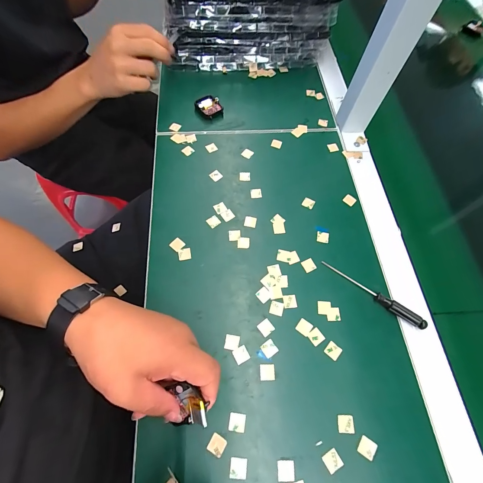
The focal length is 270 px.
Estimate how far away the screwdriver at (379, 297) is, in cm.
32.5
